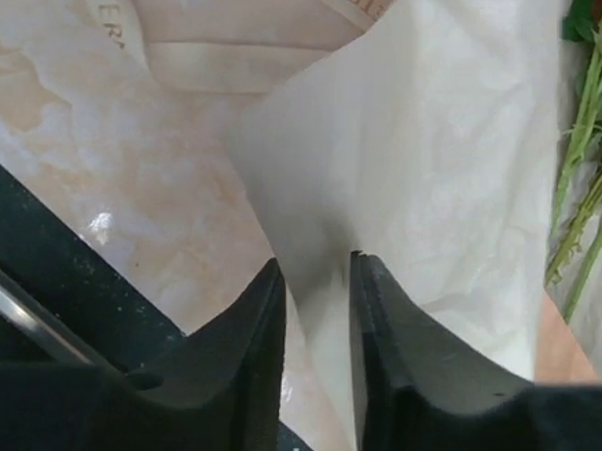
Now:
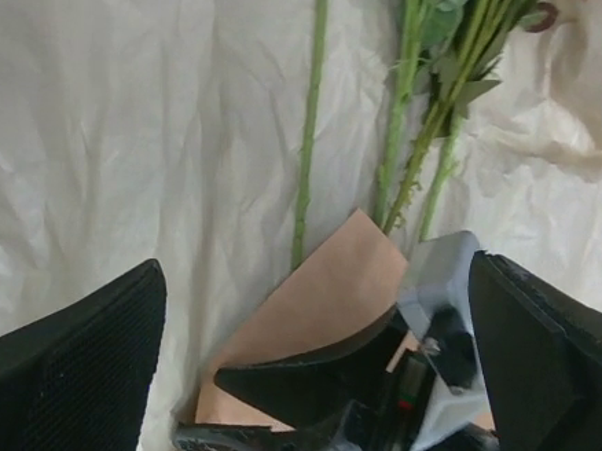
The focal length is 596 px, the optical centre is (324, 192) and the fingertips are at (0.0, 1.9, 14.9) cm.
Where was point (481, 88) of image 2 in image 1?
out of view
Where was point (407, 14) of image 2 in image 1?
[586, 85]
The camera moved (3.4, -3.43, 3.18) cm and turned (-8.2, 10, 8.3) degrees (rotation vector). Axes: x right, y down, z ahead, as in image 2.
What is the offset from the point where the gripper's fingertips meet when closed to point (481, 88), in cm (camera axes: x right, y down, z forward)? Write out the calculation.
Same point in image 1: out of view, so can't triangulate
Estimated depth ≈ 33.7 cm
Right of the camera = (x - centre x) × depth / focal length = (481 - 324) × 33.7 / 596 = 8.9 cm
Down from the camera = (y - centre y) × depth / focal length = (88 - 192) × 33.7 / 596 = -5.9 cm
Offset = (right, down, depth) - fingertips = (8.9, -5.9, 33.7) - (0.0, 1.9, 14.9) = (8.9, -7.8, 18.8) cm
Between the fingers? no
